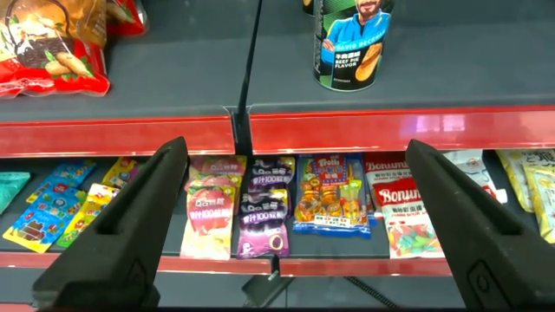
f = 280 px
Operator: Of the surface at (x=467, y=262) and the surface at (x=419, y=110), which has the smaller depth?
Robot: Should be the surface at (x=467, y=262).
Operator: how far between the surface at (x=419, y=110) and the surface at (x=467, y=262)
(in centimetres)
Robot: Roughly 20.4 centimeters in a straight line.
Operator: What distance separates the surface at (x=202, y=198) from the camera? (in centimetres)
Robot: Its depth is about 65.6 centimeters.
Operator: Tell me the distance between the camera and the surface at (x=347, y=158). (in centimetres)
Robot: Depth: 69.7 centimeters.
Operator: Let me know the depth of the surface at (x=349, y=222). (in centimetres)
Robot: 59.5 centimeters.
